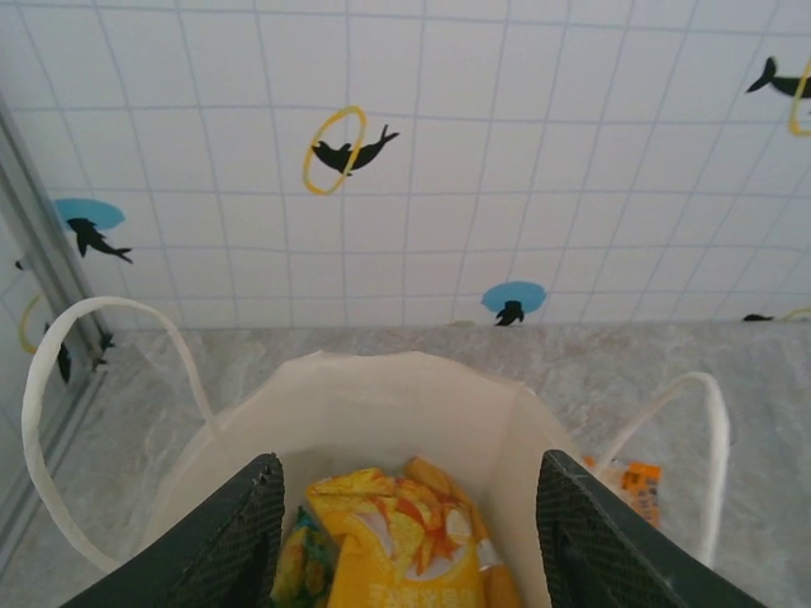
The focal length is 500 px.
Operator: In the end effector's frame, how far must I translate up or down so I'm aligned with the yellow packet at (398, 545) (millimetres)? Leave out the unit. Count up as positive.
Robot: -147
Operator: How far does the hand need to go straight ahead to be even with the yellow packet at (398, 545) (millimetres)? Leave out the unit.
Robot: 95
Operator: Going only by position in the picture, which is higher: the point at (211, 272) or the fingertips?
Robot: the point at (211, 272)
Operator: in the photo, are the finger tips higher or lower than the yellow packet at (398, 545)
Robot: higher
